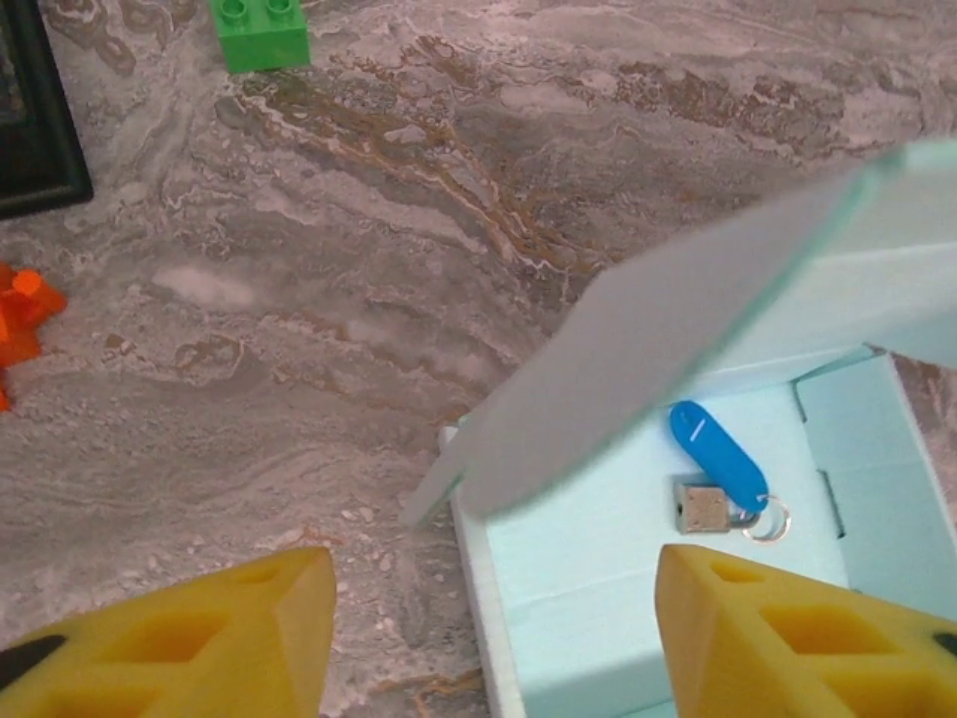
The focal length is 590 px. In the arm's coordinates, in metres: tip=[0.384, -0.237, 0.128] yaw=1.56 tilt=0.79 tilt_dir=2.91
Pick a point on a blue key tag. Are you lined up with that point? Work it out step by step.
Blue key tag: at (717, 446)
Going straight down, the gripper lands at: (424, 567)
Gap right in the image ≈ 0.105 m
Gap up in the image ≈ 0.041 m
Image right, in the arm's axes = (cos(yaw), sin(yaw)) = (cos(1.56), sin(1.56)) = (0.011, 1.000)
Image up, in the arm's axes = (-sin(yaw), cos(yaw)) = (-1.000, 0.011)
Move = gap right · image right + gap up · image up = 0.105 · (0.011, 1.000) + 0.041 · (-1.000, 0.011) = (-0.040, 0.105) m
Target = tip + move = (0.384, -0.237) + (-0.040, 0.105) = (0.344, -0.132) m
Length of the move = √((-0.040)² + 0.105²) = 0.112 m
Lined up (within 0.02 m)? 0.112 ≥ 0.02, so no
